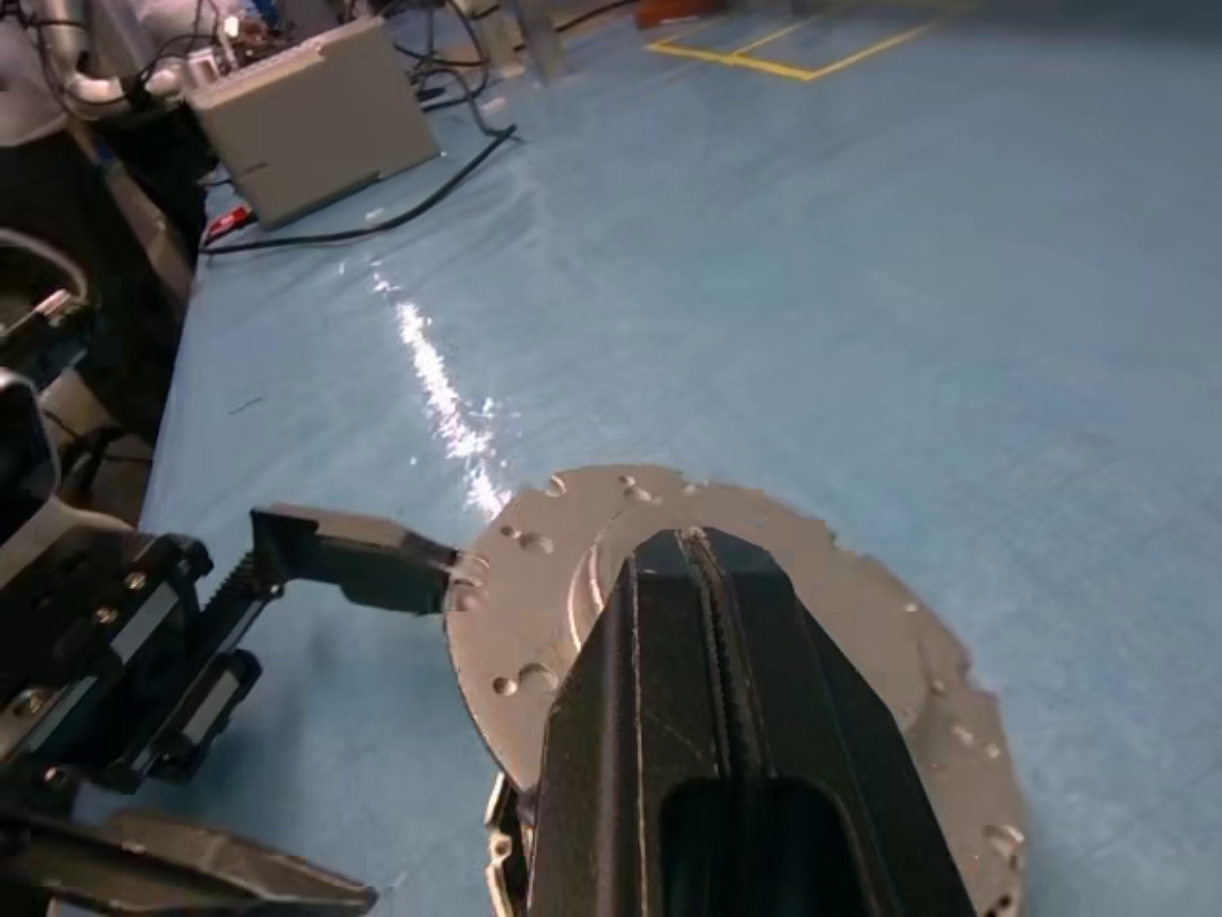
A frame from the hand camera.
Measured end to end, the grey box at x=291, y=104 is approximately 15cm.
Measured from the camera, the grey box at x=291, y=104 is 56cm away.
